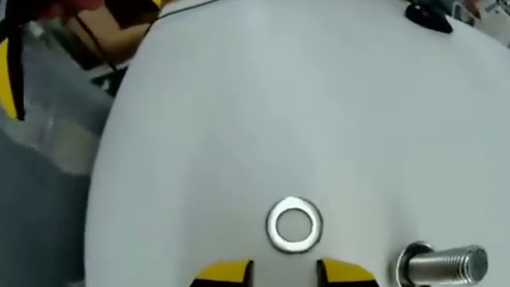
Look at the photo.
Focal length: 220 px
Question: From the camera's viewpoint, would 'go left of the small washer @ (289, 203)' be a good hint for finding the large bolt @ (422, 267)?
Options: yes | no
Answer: no

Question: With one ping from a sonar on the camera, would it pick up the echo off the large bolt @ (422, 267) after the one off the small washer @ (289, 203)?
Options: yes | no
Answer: no

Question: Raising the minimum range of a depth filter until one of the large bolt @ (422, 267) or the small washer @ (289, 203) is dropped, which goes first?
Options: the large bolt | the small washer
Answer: the large bolt

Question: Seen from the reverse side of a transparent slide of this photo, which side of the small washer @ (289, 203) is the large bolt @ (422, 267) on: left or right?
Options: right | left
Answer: left

